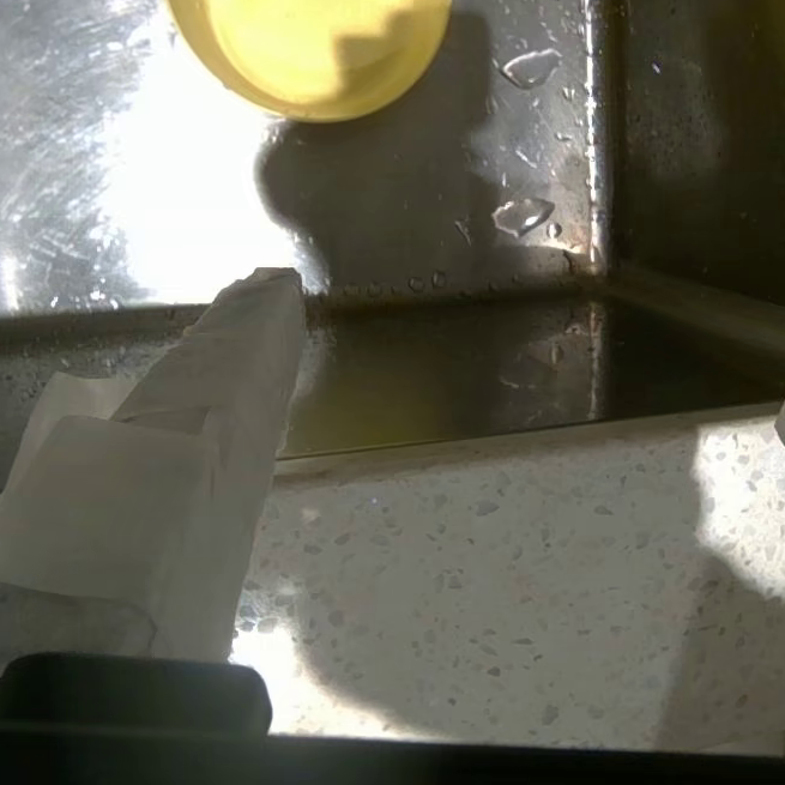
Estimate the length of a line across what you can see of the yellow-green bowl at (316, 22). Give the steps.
Actual span ≈ 12.5 cm
Endpoints: (174, 22), (447, 22)
Span in pixels = 447 - 174 = 273 px
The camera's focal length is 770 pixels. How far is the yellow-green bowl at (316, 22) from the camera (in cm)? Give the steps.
Distance = focal length · actual span / span in pixels = 770 · 12.5 / 273 = 35.3 cm
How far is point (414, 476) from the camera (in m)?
0.19
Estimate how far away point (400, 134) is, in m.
0.39
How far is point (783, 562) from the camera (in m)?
0.22
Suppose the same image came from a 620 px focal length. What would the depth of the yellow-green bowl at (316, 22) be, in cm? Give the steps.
Distance = focal length · actual span / span in pixels = 620 · 12.5 / 273 = 28.4 cm
